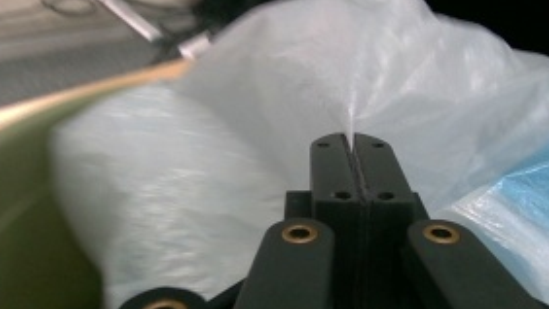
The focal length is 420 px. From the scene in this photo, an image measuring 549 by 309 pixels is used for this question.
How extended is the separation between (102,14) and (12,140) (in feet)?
6.497

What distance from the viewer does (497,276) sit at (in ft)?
0.201

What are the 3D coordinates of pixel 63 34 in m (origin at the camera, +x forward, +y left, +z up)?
(1.777, 0.820, 0.470)

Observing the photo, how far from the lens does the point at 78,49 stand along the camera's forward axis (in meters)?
1.717

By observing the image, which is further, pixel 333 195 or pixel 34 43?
pixel 34 43

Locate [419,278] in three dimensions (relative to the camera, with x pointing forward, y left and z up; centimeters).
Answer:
(6.7, -2.4, -2.1)

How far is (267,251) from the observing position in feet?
0.237

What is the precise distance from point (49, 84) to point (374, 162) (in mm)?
1649

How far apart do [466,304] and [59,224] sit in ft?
0.610

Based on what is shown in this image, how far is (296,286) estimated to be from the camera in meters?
0.063

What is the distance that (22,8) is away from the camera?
1855 mm

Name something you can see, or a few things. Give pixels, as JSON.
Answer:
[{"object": "film", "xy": [396, 74]}]

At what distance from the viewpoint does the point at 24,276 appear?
0.185 m

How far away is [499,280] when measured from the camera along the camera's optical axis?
0.060 meters

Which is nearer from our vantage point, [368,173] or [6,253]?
[368,173]

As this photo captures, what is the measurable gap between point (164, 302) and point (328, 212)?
0.037 meters

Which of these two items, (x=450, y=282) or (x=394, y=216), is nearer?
(x=450, y=282)

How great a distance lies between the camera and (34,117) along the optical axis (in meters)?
0.171
